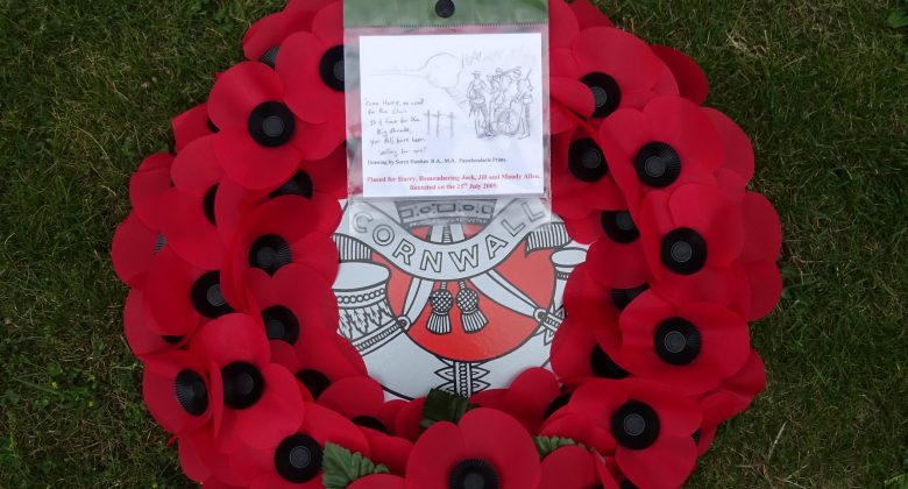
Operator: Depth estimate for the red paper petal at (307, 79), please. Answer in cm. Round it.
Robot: 66
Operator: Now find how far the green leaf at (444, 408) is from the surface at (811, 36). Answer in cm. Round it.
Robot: 43
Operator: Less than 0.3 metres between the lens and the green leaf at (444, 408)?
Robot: No
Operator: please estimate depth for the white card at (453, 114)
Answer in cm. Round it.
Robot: 66
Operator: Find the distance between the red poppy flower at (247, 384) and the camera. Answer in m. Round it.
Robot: 0.62
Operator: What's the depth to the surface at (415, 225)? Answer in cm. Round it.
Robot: 69
